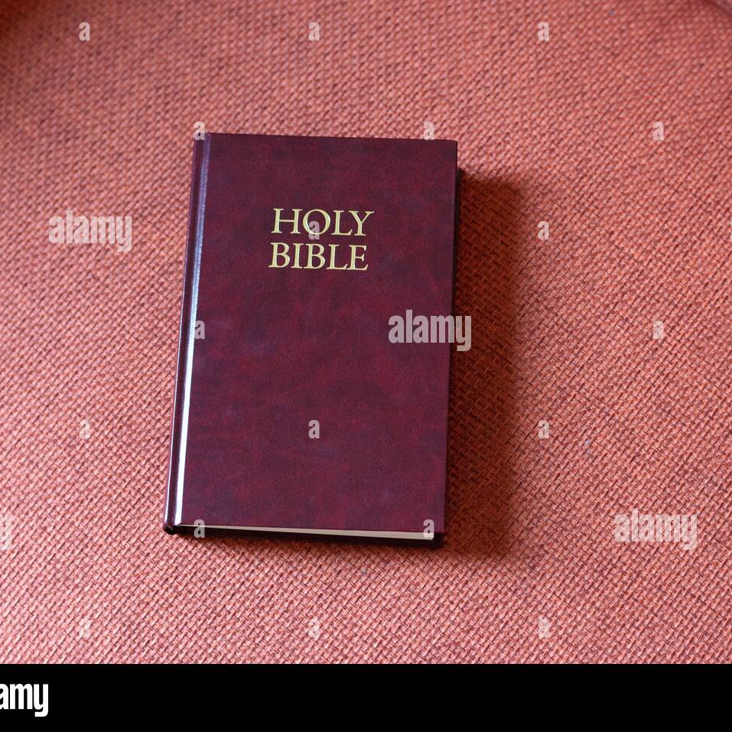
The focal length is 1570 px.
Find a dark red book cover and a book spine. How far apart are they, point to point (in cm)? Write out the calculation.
Dark red book cover: pixel (313, 339), depth ~ 83.0 cm
Book spine: pixel (187, 333), depth ~ 84.1 cm
Offset in the image plane ~ 6.9 cm
Depth offset = 84.1 - 83.0 = 1.1 cm
Total distance = sqrt(offset in the image plane**2 + depth offset**2) = sqrt(6.9**2 + 1.1**2) = 7.0 cm
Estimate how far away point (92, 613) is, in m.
0.827
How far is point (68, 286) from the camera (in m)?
0.863
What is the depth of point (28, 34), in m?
0.898
